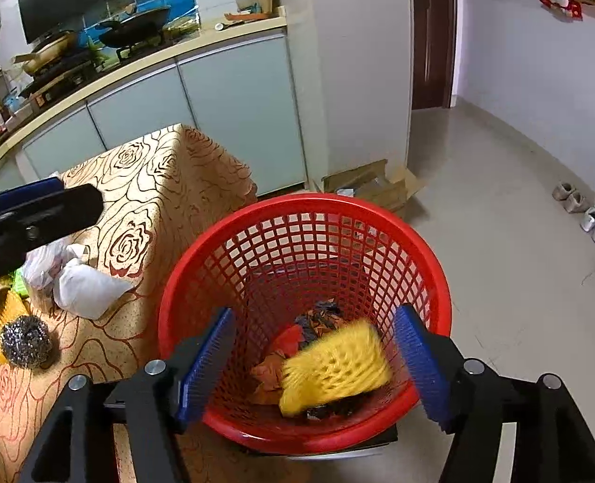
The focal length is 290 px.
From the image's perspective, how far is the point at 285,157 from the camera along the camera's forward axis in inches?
46.29

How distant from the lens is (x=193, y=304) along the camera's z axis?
0.224 meters

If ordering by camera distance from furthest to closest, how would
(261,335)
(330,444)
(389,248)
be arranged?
(261,335)
(389,248)
(330,444)

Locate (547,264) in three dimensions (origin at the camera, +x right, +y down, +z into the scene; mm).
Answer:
(1003, 98, 847)

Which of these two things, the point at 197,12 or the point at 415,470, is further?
the point at 197,12

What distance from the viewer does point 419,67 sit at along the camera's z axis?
1.599 m

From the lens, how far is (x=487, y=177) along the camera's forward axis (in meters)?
1.240

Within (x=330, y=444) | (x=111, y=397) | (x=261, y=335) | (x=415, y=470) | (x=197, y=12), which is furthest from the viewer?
(x=197, y=12)

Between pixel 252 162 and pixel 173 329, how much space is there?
1.031 metres

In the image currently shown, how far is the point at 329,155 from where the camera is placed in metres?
0.912

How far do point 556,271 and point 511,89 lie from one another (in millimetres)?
1218

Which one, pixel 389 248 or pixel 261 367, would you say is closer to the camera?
pixel 389 248

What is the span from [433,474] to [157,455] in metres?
0.831

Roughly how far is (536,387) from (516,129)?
202.3cm

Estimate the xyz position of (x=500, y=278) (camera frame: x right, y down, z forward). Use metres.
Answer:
(0.739, 0.140, 0.868)

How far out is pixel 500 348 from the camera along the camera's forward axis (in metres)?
0.705

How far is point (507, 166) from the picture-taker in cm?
128.3

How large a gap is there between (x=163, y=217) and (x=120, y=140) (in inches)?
34.02

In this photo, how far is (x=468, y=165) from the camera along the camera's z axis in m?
1.324

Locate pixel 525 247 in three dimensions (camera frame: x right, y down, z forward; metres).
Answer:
(0.935, 0.027, 0.926)

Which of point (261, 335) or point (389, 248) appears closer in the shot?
point (389, 248)

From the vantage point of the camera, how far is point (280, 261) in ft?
0.983

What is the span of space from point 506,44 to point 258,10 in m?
1.496
